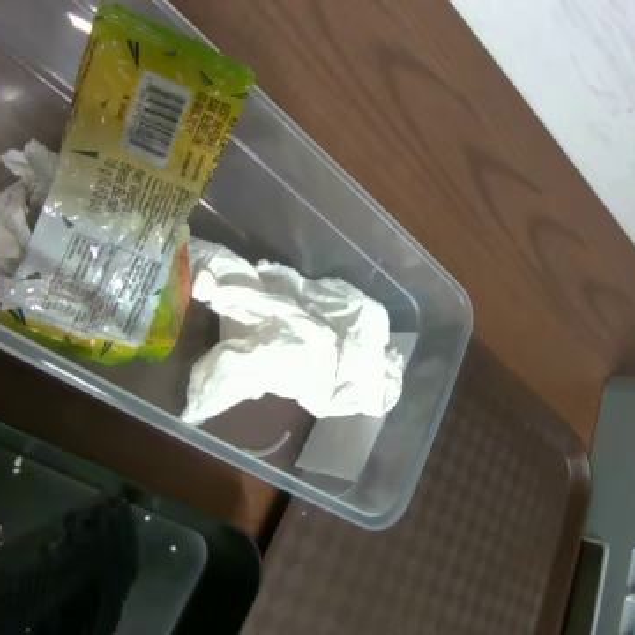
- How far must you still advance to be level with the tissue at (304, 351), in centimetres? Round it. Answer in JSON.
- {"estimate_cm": 18}
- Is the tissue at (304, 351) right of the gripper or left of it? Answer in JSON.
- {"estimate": "left"}
